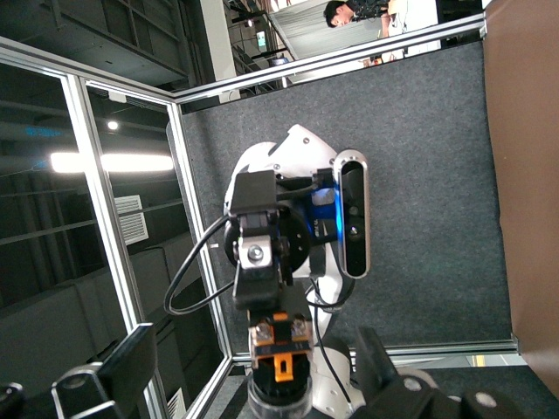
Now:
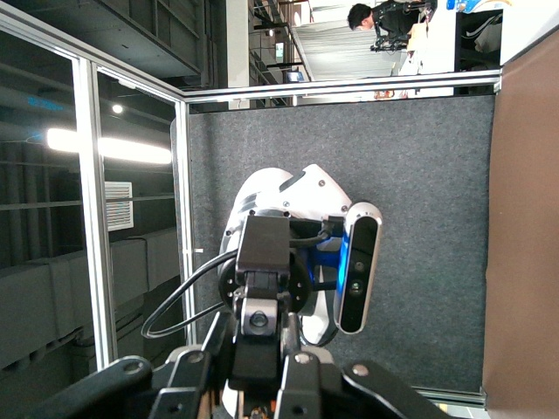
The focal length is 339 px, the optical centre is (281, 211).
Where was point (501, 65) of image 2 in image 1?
[484, 8]
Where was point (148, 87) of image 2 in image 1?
[138, 94]
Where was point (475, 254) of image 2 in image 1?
[486, 204]
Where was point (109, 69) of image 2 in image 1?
[98, 82]
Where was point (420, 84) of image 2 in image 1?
[405, 43]
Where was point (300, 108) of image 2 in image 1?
[290, 89]
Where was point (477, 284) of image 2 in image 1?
[492, 233]
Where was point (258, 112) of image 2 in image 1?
[248, 100]
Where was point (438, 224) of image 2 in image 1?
[444, 181]
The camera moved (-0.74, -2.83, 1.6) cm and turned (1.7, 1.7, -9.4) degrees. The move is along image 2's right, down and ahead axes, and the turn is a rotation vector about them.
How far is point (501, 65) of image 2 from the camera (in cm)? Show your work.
Match in image 1: (484, 8)
Lens distortion: small
Without the rotation = (484, 8) rotated by (-1.7, -1.7, 9.4) degrees = (496, 58)
Disparity in y = 58 - 65 = -7 px, too small to triangulate
Depth ≈ 111.6 cm
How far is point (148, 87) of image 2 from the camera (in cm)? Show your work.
Match in image 1: (138, 94)
Lens distortion: small
Without the rotation = (138, 94) rotated by (-1.7, -1.7, 9.4) degrees = (148, 81)
Disparity in y = 81 - 87 = -6 px, too small to triangulate
Depth ≈ 115.3 cm
